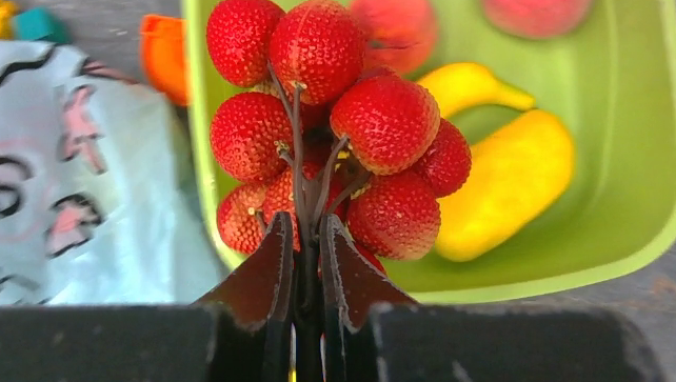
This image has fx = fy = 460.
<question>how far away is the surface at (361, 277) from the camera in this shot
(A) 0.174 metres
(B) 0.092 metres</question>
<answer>B</answer>
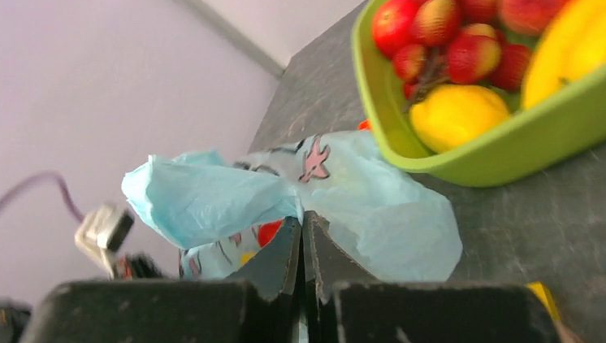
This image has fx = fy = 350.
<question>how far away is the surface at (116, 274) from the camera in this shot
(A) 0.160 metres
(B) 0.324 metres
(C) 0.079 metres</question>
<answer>B</answer>
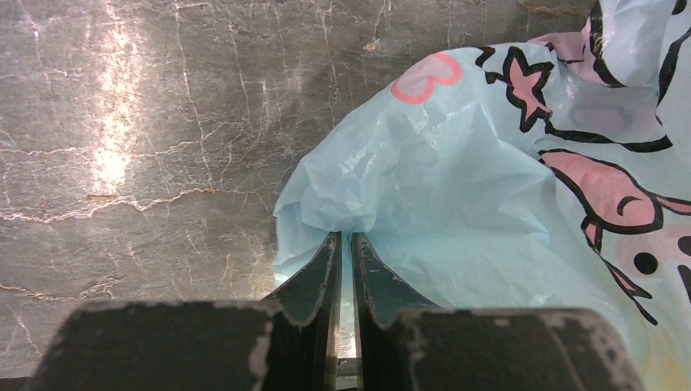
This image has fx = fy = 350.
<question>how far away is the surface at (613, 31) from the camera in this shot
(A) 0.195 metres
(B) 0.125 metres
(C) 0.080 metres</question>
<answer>B</answer>
